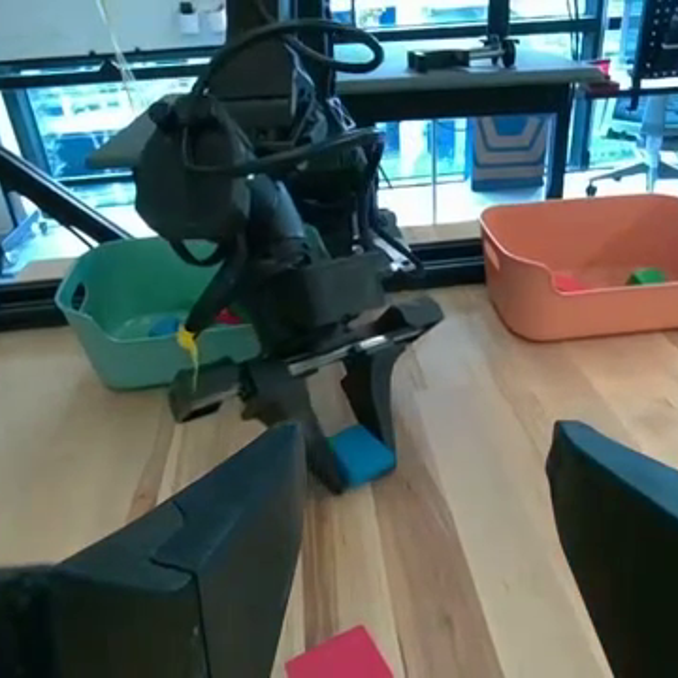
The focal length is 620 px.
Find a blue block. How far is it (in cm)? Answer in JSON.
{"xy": [366, 460], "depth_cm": 37.2}
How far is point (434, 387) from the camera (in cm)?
46.6
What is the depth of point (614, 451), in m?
0.09
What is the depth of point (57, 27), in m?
2.63
